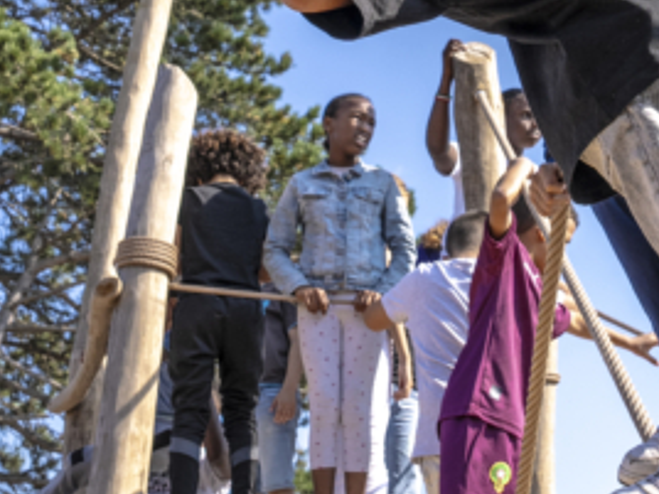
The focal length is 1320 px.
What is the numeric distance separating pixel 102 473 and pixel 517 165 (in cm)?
193

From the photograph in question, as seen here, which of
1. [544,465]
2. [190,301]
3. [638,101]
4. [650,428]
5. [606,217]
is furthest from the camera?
[190,301]

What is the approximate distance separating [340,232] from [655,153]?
415 cm

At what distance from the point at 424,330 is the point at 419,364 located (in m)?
0.13

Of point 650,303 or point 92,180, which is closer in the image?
point 650,303

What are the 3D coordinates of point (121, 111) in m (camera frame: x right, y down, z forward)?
(-0.87, -0.58, 5.86)

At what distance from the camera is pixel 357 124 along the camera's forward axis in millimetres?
6425

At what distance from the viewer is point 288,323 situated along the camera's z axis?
648 centimetres

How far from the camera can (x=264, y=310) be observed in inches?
241

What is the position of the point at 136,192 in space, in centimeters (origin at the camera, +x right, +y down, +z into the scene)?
(-70, -21, 508)

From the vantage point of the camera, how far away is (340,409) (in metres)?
5.68

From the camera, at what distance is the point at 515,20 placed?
7.00 ft

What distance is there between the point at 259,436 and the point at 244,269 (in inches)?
31.5

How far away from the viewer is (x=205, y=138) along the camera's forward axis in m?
6.42

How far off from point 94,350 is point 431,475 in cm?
135

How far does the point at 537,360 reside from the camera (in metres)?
2.20

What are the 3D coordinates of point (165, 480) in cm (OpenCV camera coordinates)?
(-69, 100, 598)

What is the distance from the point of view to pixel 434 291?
489 centimetres

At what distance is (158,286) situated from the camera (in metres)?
4.93

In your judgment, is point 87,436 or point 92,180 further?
point 92,180

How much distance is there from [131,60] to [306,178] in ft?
3.22

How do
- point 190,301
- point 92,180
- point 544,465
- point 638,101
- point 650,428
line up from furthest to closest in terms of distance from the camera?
point 92,180 > point 190,301 > point 544,465 > point 650,428 > point 638,101

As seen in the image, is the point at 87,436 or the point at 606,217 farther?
the point at 87,436
